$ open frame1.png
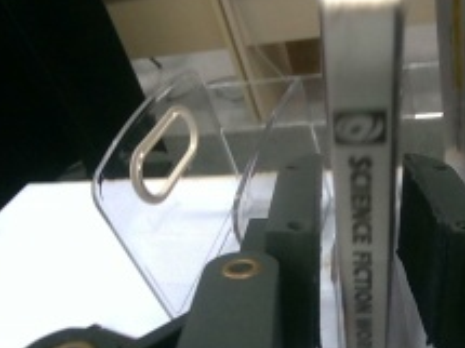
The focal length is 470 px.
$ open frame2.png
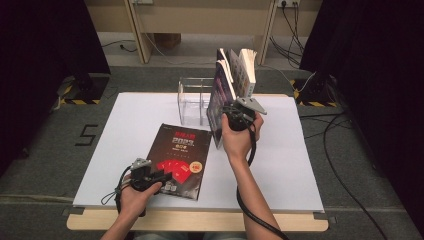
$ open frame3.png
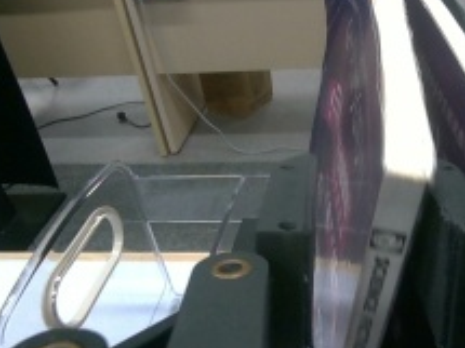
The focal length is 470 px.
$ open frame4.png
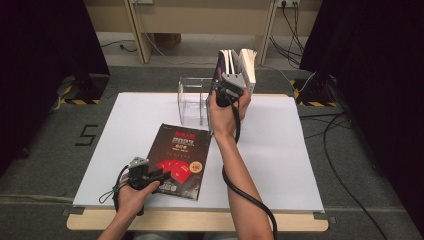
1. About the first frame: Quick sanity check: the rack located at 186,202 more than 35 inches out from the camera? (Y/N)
N
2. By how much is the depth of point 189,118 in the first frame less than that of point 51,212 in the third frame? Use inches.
49.6 inches
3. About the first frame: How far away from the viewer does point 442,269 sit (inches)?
~2.8 inches
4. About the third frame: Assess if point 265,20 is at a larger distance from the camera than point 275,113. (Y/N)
N
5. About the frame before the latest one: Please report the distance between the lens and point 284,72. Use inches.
~90.3 inches
